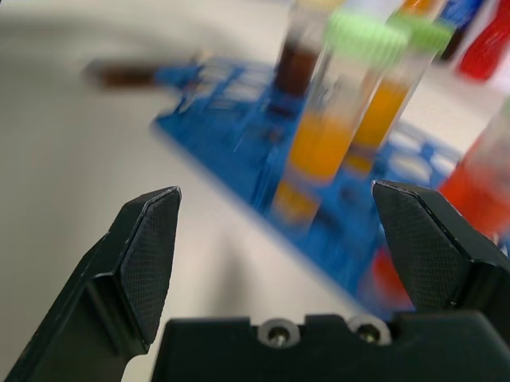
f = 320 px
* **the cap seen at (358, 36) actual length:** 3.3 centimetres
